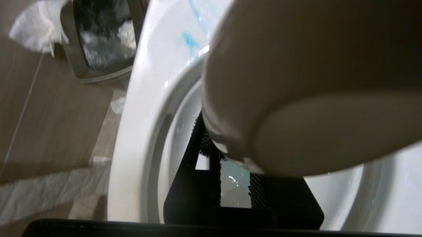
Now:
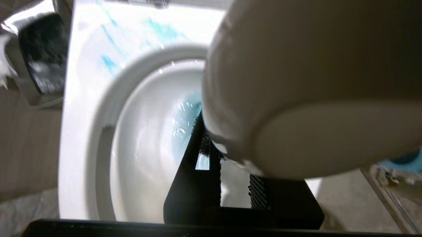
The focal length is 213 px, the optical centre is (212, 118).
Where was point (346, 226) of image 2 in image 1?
out of view
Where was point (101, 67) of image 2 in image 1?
[180, 47]
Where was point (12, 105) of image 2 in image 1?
[55, 74]
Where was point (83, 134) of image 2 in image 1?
[147, 121]
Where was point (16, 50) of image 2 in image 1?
[70, 17]
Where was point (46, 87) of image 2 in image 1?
[94, 60]
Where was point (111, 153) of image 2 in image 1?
[165, 146]
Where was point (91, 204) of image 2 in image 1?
[142, 203]
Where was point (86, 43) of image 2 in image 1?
[167, 15]
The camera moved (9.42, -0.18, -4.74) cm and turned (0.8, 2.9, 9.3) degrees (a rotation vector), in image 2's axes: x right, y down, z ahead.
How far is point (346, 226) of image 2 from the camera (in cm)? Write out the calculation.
Same point in image 1: out of view, so can't triangulate
Depth: about 65.6 cm
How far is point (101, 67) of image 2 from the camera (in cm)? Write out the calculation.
Same point in image 1: (180, 47)
Lens distortion: small
Without the rotation = (180, 47) rotated by (-0.8, -2.9, -9.3) degrees = (158, 57)
Disparity in x = 158 - 101 = 57 px
Pixels from centre = 158 - 212 = -54 px
Depth = (focal length * move right - pixels from centre * move ahead) / disparity = (213 * 9.42 - (-54) * (-4.74)) / 57 = (2006.46 - 255.96) / 57 = 1750.5 / 57 = 30.7 cm
